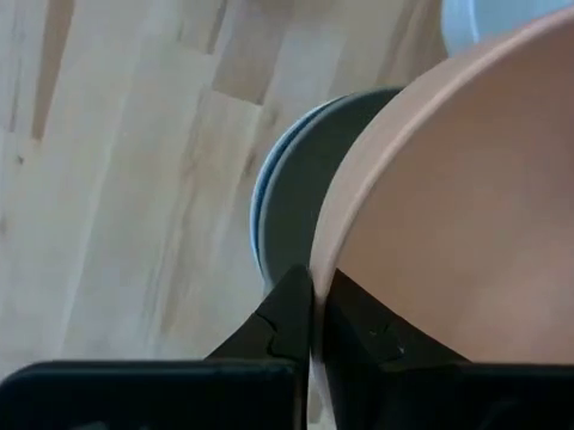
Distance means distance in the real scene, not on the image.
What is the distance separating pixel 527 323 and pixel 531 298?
1.1 cm

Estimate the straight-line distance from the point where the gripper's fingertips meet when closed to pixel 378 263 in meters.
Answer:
0.033

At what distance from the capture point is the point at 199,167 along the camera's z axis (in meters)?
0.286

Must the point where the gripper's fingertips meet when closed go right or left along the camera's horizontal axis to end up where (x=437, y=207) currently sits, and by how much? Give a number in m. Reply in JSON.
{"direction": "right", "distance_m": 0.043}

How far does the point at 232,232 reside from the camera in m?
0.301

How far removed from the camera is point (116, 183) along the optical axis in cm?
27.4

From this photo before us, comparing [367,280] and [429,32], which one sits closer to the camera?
[367,280]

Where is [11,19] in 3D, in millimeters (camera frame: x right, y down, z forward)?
(-173, -122, 240)

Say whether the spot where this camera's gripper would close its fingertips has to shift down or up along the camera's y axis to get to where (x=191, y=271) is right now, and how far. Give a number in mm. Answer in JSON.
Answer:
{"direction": "down", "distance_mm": 24}

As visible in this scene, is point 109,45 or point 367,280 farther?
point 109,45

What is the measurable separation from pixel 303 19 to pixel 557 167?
0.691 feet

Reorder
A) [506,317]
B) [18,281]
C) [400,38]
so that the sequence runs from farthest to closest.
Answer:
[400,38]
[18,281]
[506,317]

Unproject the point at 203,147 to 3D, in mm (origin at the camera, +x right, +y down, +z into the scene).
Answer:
(-61, -49, 284)

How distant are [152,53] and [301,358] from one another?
0.261m

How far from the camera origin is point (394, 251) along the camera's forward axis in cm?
13.6

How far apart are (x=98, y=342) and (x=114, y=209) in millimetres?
104

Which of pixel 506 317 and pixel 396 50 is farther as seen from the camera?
pixel 396 50

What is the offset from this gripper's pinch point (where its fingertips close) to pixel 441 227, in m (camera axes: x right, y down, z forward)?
(0.047, -0.015, 0.032)

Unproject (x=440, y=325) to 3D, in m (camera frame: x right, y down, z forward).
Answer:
(0.061, 0.044, 0.153)

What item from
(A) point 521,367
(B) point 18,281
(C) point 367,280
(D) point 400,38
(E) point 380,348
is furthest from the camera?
(D) point 400,38

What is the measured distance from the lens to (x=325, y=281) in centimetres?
9.0

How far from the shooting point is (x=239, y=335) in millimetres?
67

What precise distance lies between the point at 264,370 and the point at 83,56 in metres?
0.281

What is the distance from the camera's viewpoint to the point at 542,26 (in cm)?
8.1

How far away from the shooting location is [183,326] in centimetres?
30.6

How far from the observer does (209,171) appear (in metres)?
0.289

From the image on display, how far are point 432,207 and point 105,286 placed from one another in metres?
0.245
